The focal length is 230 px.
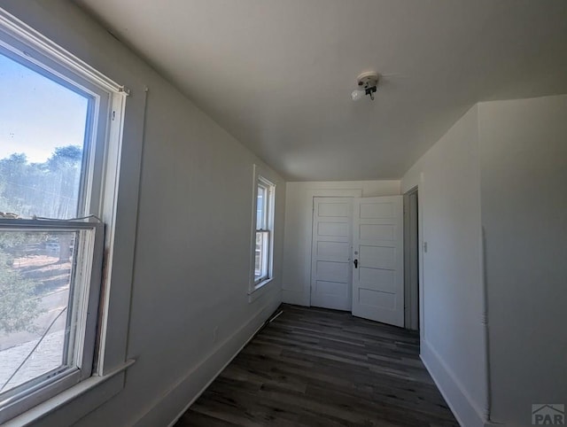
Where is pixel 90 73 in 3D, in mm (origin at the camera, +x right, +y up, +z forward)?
(-915, 667, 1106)

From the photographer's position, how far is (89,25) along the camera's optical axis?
1080 mm

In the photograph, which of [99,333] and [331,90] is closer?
[99,333]

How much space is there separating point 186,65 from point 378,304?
394cm

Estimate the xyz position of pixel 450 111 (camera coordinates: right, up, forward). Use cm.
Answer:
(128, 78, 178)

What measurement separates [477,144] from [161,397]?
2785 mm

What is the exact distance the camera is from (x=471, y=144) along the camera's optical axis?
1.74 meters

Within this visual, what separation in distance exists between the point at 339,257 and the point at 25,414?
3.95 metres

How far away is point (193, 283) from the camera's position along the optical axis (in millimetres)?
1847

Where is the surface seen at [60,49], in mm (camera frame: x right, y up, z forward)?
(-930, 686, 972)

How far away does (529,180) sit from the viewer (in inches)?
61.8

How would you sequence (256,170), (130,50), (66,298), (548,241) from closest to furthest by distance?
1. (66,298)
2. (130,50)
3. (548,241)
4. (256,170)

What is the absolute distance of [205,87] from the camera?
62.2 inches

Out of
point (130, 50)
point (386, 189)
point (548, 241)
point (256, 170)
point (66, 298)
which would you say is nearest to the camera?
point (66, 298)

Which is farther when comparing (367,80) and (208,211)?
(208,211)

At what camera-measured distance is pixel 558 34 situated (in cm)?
108

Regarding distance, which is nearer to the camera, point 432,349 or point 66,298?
point 66,298

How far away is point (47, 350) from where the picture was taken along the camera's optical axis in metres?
1.01

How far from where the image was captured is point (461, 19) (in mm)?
1016

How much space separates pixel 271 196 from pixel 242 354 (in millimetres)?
2297

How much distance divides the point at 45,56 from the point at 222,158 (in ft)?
4.38

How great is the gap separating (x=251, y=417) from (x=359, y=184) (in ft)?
11.9

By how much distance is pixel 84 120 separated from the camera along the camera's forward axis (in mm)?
1142
